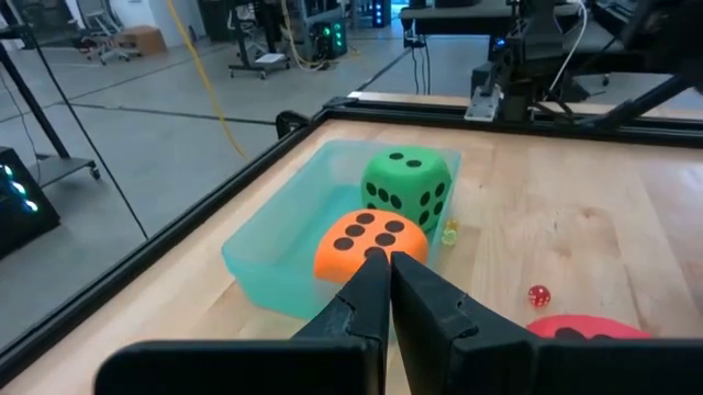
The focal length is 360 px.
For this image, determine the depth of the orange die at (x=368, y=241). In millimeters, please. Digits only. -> 297
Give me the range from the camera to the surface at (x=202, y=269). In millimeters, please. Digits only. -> 408
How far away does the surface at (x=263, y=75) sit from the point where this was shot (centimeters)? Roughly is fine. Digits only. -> 424
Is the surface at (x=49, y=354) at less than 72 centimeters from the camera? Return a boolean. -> True
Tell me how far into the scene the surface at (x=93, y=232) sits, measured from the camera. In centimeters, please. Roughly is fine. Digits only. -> 194
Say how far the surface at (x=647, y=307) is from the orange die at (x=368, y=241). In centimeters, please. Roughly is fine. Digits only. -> 26
